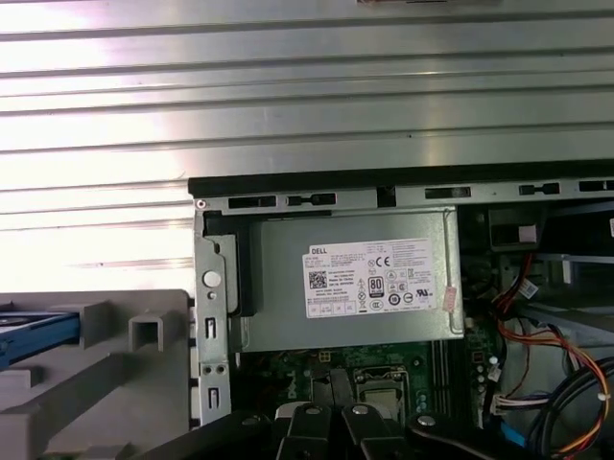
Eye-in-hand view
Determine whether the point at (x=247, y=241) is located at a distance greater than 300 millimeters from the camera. No.
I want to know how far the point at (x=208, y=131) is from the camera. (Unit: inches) Around 15.1 inches.
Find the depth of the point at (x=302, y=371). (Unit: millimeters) Around 357 millimeters.
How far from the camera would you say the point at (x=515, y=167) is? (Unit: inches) Around 8.5 inches.
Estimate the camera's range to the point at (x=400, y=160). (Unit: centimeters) Around 38.6 centimeters.
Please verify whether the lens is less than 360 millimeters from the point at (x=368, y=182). Yes.
